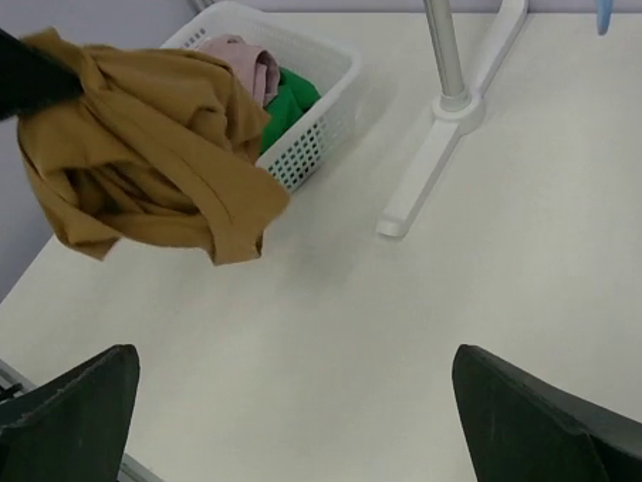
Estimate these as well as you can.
Find the depth of the spot at pixel (591, 98).
About 0.621 m

Is the camera closer to the spot at pixel (533, 450) than to the spot at pixel (262, 68)? (Y/N)
Y

How far apart, point to point, are the spot at pixel (41, 13) and the spot at pixel (591, 98)?
About 0.750 m

Measure the straight-line distance from the spot at pixel (262, 68) to the spot at pixel (225, 279).
About 0.261 m

Give me the range from the camera to the spot at pixel (41, 13).
About 0.818 m

